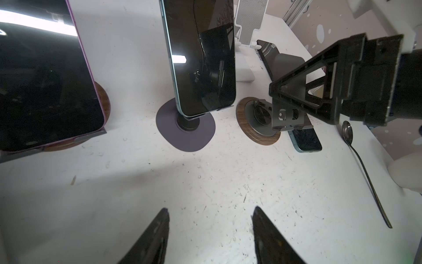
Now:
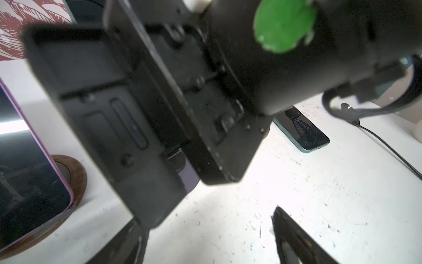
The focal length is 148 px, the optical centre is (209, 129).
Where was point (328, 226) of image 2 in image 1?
[295, 211]
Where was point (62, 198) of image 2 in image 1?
[98, 120]
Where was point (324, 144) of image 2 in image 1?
[316, 150]
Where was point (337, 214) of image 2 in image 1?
[305, 205]
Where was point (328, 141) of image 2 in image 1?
[320, 149]
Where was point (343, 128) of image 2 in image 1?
[336, 143]
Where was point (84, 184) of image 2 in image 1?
[108, 113]
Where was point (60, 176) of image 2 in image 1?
[99, 99]
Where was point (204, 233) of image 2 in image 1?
[202, 185]
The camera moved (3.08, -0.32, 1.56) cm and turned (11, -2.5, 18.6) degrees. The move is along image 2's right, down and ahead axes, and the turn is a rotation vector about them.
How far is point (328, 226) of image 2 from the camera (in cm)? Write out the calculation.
Same point in image 1: (295, 211)
Lens distortion: small, but non-square pixels can throw off triangulation
Depth by eye ~ 17.4 cm
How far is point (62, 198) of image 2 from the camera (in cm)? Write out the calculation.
Same point in image 1: (98, 120)
Lens distortion: small
With the camera's turn undone = (98, 120) rotated by (-11, 2.5, -18.6) degrees = (112, 183)
Shift in x = 112 - 62 = 50 px
Pixels from centre = 112 - 209 = -97 px
Depth = (focal length * move right - pixels from centre * move ahead) / shift = (148 * 3.08 - (-97) * 1.56) / 50 = (455.84 - (-151.32)) / 50 = 607.16 / 50 = 12.1 cm
